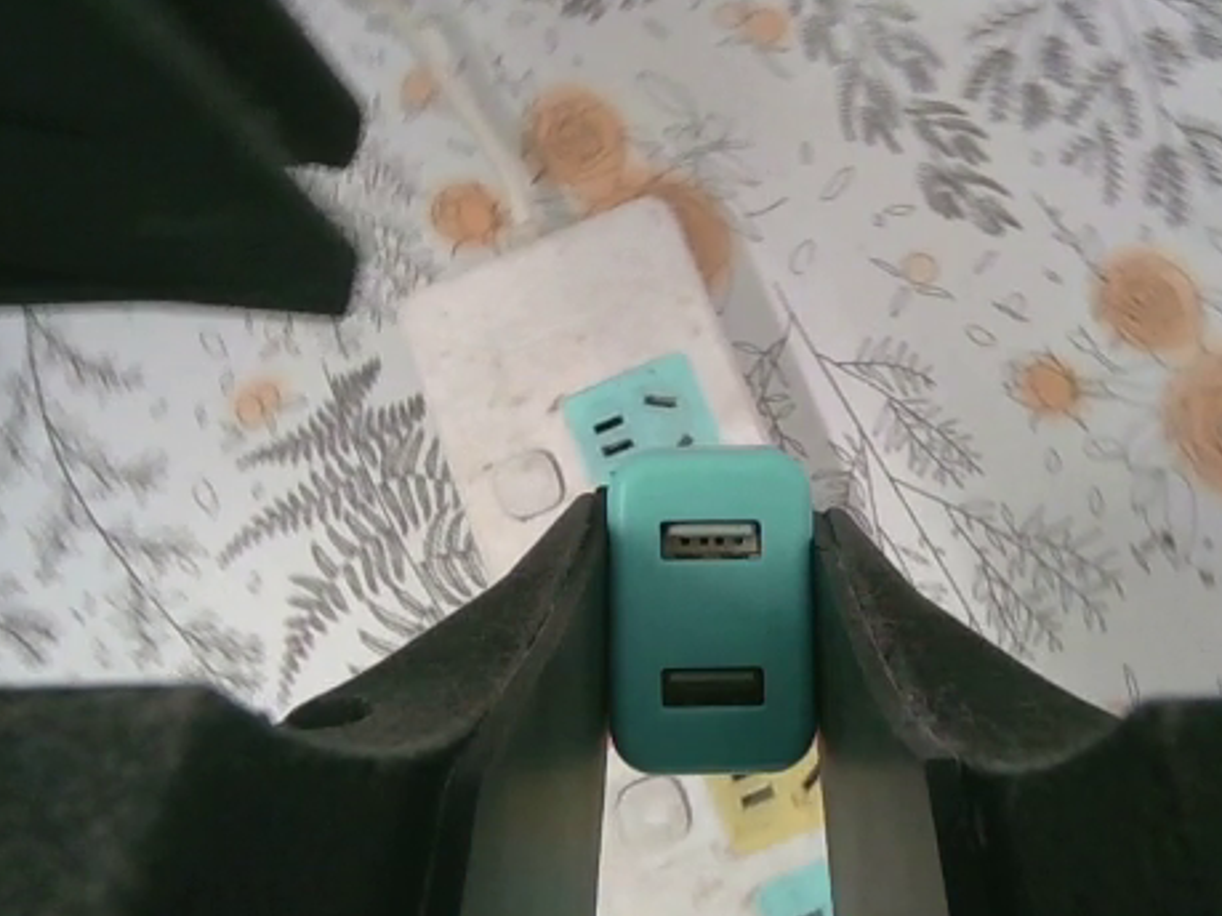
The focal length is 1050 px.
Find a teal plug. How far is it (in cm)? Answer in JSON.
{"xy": [709, 523], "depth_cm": 12.9}
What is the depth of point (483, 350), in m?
0.269
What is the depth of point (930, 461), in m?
0.289
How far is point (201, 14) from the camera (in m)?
0.170
